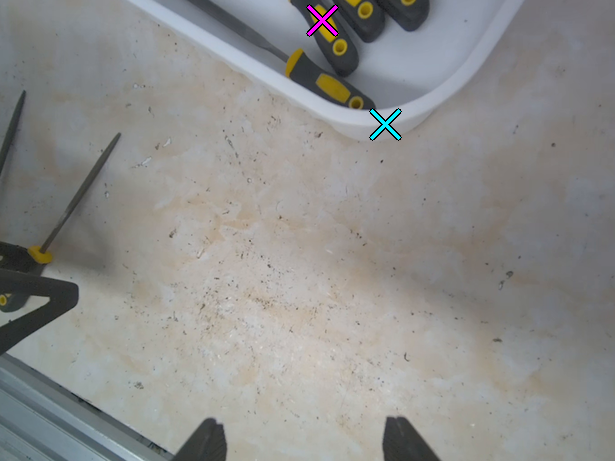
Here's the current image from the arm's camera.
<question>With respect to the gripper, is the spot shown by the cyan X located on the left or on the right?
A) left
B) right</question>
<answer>B) right</answer>
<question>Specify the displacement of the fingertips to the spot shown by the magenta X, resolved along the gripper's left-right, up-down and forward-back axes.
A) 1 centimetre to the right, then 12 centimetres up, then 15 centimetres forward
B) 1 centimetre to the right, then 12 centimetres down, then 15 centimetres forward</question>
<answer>A) 1 centimetre to the right, then 12 centimetres up, then 15 centimetres forward</answer>
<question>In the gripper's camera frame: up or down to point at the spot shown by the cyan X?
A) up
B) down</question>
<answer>A) up</answer>
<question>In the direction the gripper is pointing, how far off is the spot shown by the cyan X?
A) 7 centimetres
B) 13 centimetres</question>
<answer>A) 7 centimetres</answer>
